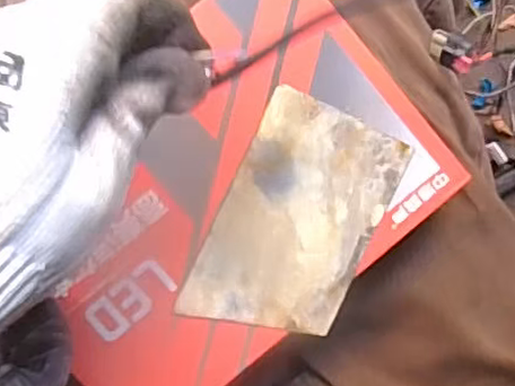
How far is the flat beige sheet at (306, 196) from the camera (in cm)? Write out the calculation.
Edge pixels: (347, 113), (245, 326)
Real size ≈ 11.5 cm
Size in pixels = sqrt((347 - 245)^2 + (326 - 113)^2) = 236 px
Focal length ≈ 700 px
Distance = focal length * real size / size in pixels = 700 * 11.5 / 236 = 34.1 cm
